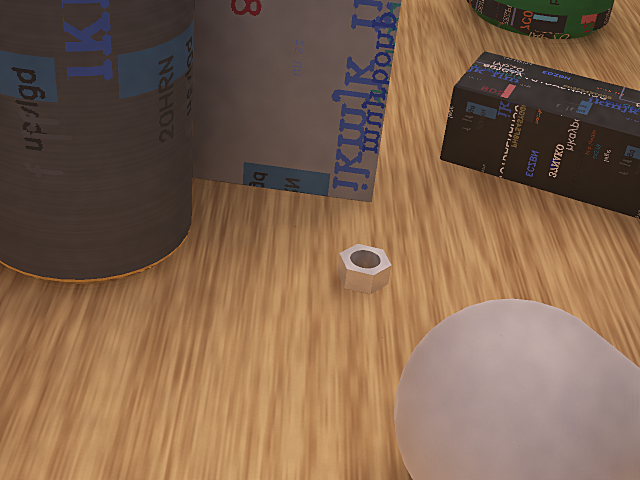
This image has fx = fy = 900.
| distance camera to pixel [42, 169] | 0.267 m |
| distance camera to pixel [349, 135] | 0.339 m |
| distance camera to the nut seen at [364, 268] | 0.305 m |
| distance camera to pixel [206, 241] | 0.324 m |
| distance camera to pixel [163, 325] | 0.284 m |
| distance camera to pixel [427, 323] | 0.297 m |
